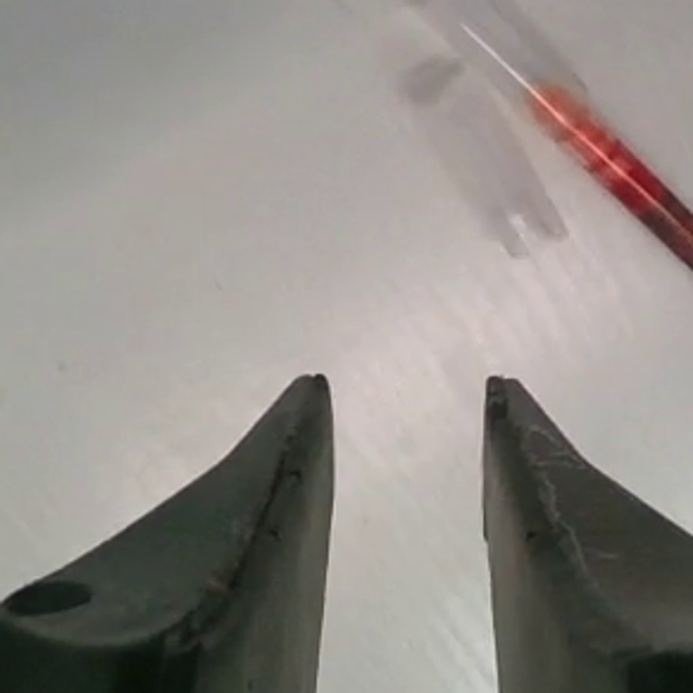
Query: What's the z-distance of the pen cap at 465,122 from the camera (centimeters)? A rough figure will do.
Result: 22 cm
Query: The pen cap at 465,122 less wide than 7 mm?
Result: no
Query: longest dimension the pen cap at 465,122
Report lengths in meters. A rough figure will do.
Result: 0.05 m
